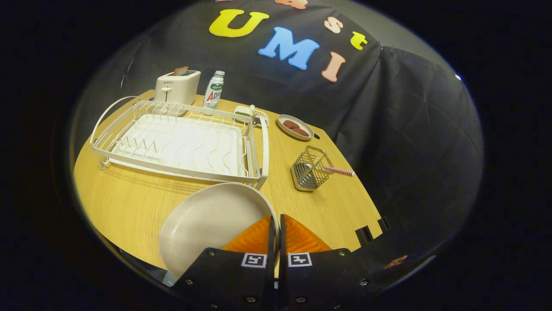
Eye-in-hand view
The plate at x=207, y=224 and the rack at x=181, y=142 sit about 25.8 centimetres from each other.
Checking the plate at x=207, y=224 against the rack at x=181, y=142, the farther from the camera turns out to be the rack.
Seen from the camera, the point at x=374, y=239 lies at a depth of 28.6 centimetres.
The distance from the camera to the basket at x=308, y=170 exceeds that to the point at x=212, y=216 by 16.2 centimetres.
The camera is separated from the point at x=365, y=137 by 94.4 centimetres.
